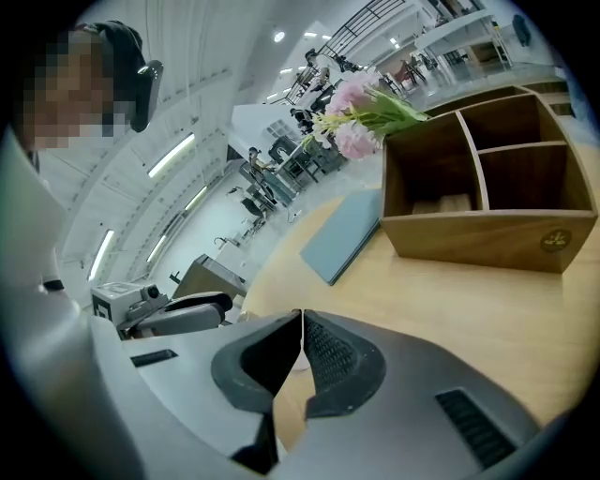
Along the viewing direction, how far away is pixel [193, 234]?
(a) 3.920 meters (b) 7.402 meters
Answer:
a
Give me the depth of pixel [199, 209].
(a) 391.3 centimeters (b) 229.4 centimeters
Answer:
a
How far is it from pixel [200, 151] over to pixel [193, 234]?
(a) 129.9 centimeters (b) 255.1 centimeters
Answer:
b
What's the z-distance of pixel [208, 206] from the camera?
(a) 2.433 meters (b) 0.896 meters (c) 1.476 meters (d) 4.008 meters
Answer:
d
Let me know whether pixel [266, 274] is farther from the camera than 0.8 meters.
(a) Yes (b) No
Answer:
b
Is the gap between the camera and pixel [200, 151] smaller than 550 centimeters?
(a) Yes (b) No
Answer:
a
